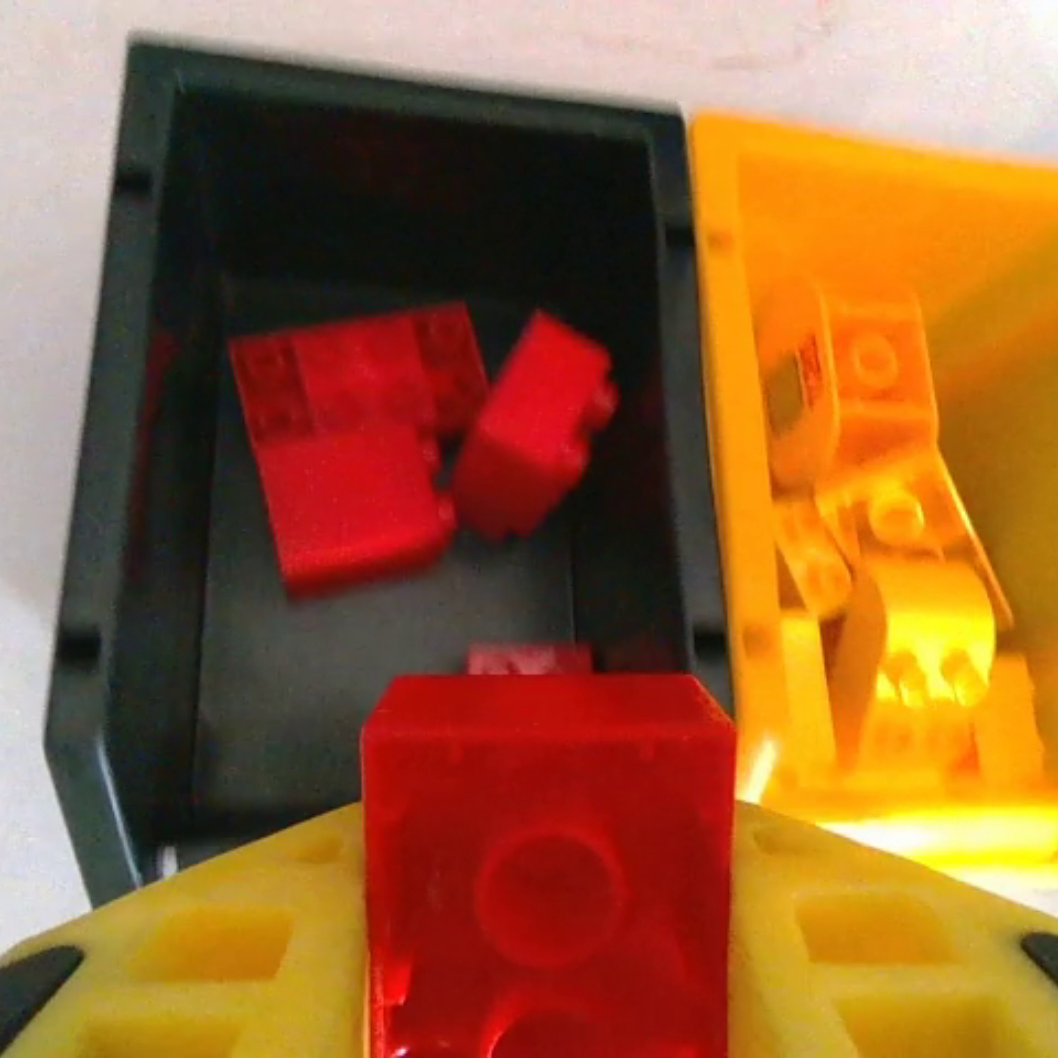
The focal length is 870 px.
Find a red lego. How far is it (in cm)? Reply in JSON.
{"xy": [549, 849], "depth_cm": 6.9}
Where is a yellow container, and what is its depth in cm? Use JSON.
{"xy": [721, 400], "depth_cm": 18.0}
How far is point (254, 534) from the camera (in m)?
0.23
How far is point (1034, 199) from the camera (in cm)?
21.9
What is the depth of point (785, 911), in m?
0.07
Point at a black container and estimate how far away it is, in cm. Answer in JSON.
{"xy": [113, 486], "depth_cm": 15.1}
